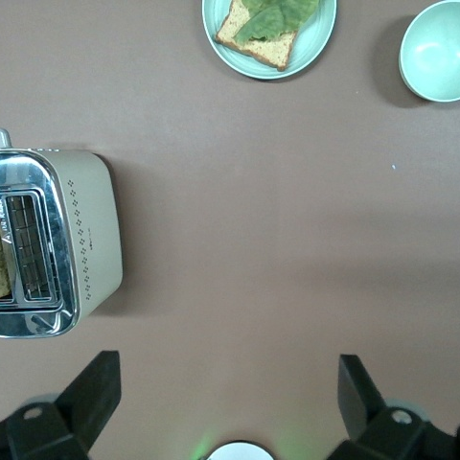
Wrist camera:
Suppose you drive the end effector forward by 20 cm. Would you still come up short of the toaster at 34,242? Yes
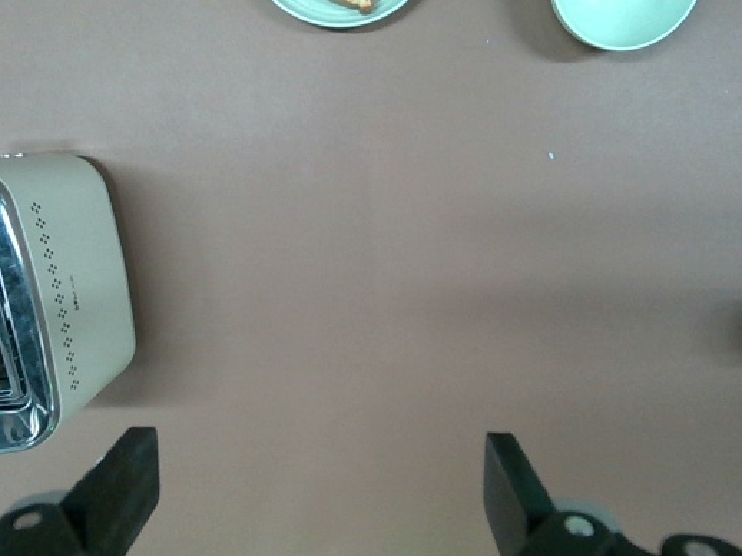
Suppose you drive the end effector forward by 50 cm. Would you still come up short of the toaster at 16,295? No
